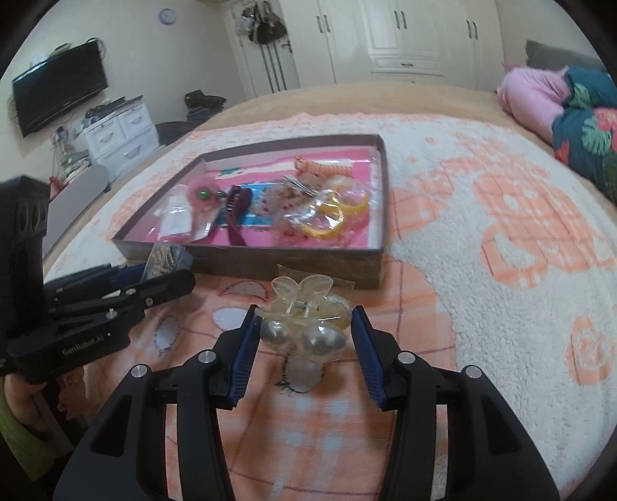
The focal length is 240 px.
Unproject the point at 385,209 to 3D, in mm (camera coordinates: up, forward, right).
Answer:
(33, 172, 60)

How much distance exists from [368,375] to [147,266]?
0.17 meters

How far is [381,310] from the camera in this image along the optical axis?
0.15 m

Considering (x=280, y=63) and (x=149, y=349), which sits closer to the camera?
(x=149, y=349)

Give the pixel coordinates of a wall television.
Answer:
(58, 89)

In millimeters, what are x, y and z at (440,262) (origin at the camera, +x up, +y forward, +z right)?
(-7, 159, 102)

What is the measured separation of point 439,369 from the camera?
0.07 meters

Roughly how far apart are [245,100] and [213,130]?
2.88m

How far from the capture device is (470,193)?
210 millimetres

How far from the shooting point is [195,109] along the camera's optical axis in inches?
74.08

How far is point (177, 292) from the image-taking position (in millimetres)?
142

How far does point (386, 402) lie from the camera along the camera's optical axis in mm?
60

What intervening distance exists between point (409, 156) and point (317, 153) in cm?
13.3

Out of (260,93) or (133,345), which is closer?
(133,345)

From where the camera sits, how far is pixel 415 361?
0.07 metres

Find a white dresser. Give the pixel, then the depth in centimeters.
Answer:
[120,135], 102.7 centimeters

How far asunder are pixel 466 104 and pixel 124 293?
106.0cm

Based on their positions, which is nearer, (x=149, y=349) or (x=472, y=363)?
(x=472, y=363)

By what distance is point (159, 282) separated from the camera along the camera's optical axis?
0.13 metres
